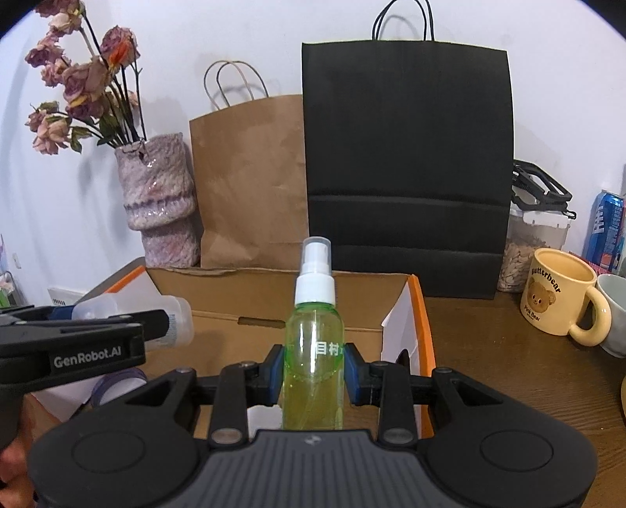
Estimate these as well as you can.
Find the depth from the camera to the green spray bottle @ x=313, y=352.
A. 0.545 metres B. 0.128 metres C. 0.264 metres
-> B
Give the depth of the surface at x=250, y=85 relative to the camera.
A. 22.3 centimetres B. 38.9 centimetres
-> B
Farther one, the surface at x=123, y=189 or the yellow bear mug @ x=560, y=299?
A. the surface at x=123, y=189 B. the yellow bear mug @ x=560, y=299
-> A
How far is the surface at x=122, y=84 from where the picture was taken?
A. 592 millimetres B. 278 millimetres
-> B
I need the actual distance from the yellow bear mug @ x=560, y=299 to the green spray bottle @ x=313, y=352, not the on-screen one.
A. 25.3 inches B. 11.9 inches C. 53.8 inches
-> B
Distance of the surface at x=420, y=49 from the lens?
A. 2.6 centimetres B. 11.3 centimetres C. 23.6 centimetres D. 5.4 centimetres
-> C
